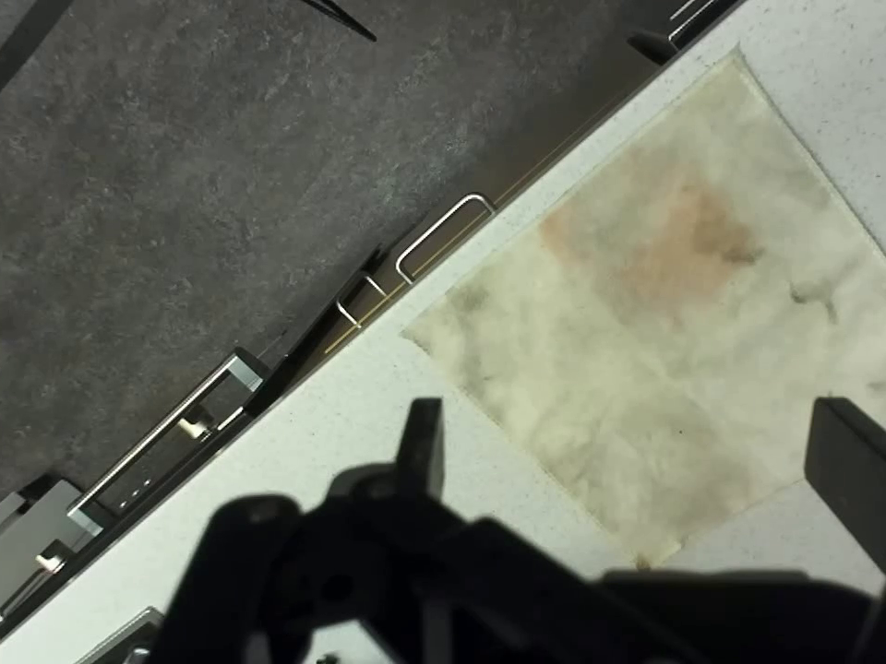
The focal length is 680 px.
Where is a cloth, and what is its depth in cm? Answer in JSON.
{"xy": [696, 302], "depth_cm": 47.7}
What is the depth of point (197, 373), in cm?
162.6
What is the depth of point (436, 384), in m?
0.533
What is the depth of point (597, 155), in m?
0.443
